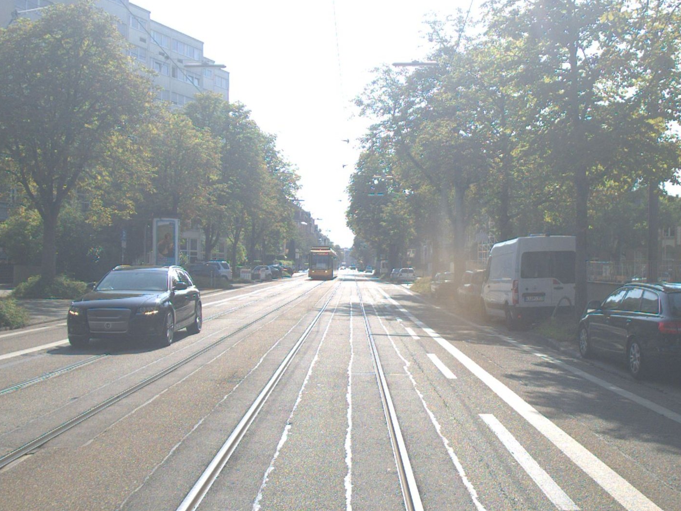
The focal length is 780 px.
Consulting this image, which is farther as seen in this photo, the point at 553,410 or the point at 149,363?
the point at 149,363

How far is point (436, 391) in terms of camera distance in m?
9.49

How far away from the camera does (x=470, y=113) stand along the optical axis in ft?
96.1

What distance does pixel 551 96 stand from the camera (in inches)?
692

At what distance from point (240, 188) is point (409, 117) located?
2326 cm

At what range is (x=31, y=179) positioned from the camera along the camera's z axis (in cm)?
3086

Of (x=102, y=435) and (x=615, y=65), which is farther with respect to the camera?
(x=615, y=65)

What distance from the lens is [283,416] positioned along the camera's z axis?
7.88 meters

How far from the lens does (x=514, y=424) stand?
7537mm

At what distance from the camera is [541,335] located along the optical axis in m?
18.2

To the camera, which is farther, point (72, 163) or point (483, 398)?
point (72, 163)

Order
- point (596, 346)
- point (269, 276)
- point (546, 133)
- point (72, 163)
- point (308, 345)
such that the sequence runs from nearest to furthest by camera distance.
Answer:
point (596, 346) < point (308, 345) < point (546, 133) < point (72, 163) < point (269, 276)

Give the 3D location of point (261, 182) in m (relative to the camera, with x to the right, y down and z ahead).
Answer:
(-6.44, -5.66, 63.99)

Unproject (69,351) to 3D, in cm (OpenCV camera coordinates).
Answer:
(-474, 160, 1387)

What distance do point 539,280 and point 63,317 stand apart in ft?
43.3

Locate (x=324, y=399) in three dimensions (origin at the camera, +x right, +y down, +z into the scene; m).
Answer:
(-0.18, 1.57, 8.97)

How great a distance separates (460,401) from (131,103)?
22987 mm

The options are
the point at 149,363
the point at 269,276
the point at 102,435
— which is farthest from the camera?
the point at 269,276

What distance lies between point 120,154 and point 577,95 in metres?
21.8

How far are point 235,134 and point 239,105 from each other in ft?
10.7

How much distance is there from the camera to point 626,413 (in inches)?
335

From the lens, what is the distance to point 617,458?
6.39 m

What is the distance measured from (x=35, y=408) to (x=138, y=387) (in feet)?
5.51
